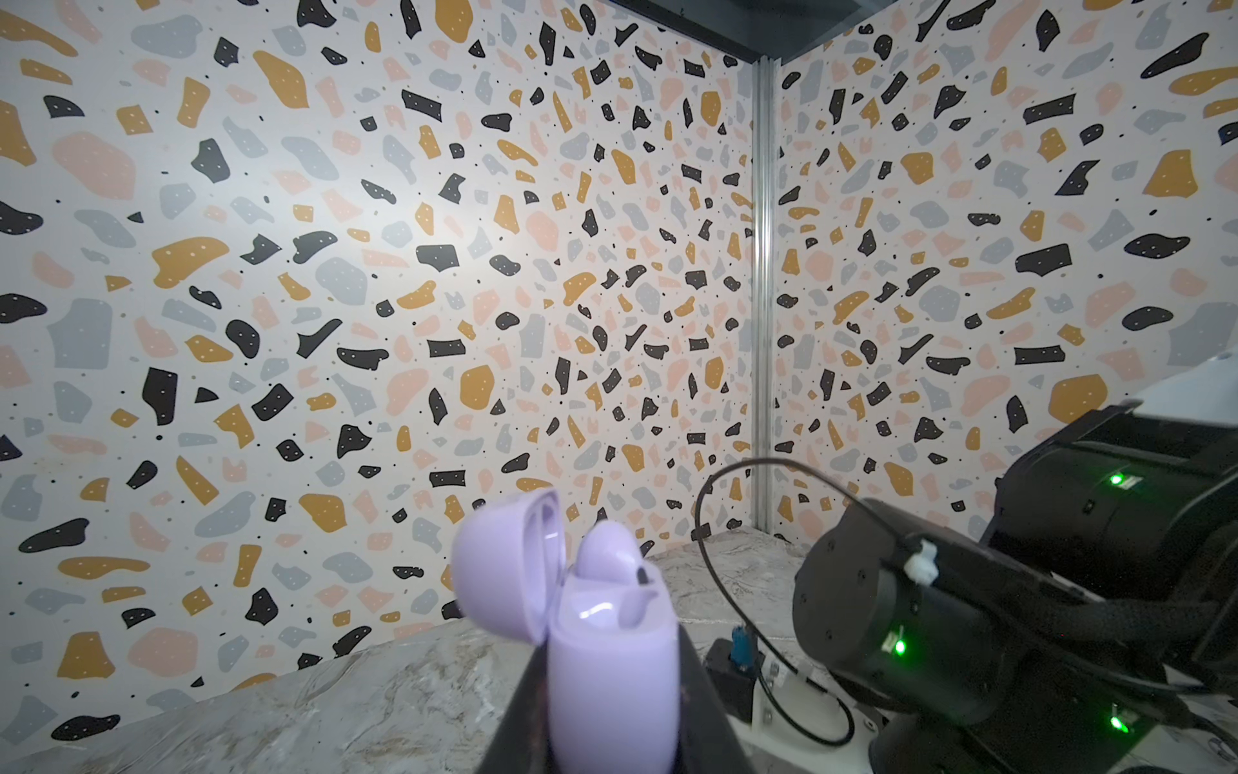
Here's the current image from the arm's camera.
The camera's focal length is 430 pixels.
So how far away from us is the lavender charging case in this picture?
70 mm.
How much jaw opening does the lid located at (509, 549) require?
22 mm.
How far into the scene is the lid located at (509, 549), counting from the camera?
75 mm.
